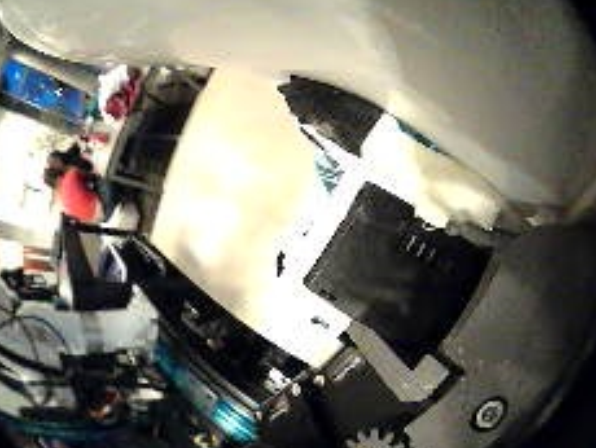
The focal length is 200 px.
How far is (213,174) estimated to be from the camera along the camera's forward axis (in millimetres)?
420

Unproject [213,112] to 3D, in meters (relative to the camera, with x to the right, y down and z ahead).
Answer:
(-0.231, -0.306, 0.455)

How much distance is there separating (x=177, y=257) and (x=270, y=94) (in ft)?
1.502

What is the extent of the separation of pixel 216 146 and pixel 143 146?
225.4 centimetres

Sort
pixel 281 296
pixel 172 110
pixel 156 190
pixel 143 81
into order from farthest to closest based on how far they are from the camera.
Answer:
pixel 172 110 > pixel 156 190 > pixel 143 81 > pixel 281 296

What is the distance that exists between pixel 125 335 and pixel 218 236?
337 millimetres

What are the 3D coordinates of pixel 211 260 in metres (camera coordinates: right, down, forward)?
(-0.181, 0.082, 0.393)

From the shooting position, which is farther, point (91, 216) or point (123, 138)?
point (91, 216)

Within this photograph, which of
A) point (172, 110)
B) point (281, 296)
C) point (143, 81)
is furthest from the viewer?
point (172, 110)

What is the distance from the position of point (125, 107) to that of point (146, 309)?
133.2cm

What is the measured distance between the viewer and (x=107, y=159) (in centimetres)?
87.8

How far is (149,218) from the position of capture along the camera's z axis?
1.599m

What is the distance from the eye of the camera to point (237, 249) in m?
0.370

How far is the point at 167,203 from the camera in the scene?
483mm

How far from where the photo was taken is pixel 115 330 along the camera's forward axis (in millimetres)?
299

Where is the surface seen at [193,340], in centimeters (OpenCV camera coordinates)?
(-21.1, 25.8, 35.5)

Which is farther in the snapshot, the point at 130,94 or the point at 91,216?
the point at 91,216

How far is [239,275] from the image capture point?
1.186 feet

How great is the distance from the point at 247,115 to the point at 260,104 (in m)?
0.040

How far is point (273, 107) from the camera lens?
1.224 ft

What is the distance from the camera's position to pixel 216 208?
1.323 feet

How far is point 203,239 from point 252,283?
0.158 m

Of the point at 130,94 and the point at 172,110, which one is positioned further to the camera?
the point at 172,110
